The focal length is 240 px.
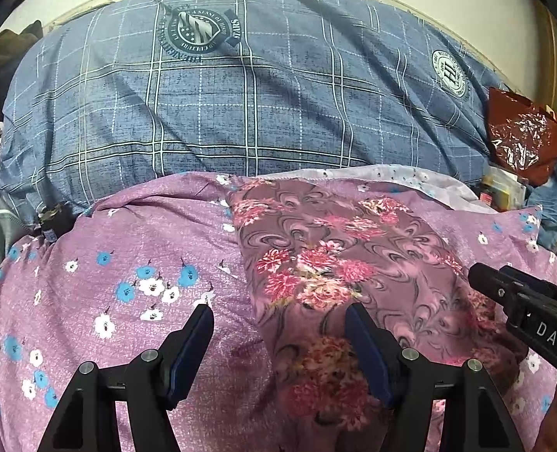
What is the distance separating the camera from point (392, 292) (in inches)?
6.26

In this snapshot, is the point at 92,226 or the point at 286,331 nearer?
the point at 286,331

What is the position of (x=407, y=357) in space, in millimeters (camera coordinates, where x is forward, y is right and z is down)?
(66, 46, 45)

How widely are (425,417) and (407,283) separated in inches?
5.59

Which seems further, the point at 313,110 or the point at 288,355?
the point at 313,110

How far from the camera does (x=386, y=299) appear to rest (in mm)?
153

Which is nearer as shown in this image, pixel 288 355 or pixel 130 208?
pixel 288 355

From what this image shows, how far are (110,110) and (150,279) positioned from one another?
1.004ft

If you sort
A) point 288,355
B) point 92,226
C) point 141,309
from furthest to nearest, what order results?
point 92,226
point 141,309
point 288,355

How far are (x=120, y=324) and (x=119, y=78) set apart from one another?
15.14 inches

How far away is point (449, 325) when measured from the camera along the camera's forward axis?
145mm

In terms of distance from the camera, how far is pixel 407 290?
0.162 meters

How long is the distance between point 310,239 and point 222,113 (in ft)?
0.895

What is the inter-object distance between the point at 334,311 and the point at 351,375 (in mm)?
43

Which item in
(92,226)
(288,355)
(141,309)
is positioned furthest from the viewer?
(92,226)

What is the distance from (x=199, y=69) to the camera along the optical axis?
0.320 metres

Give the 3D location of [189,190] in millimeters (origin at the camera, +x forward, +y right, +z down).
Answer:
(329, -129, -53)

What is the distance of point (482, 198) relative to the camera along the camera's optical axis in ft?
1.482

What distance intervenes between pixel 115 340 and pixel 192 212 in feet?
0.645

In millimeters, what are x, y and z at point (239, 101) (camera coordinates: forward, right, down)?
(352, -63, -204)

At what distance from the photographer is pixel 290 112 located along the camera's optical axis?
0.373 m

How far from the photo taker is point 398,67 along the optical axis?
1.175 feet

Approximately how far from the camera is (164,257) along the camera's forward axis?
9.69 inches
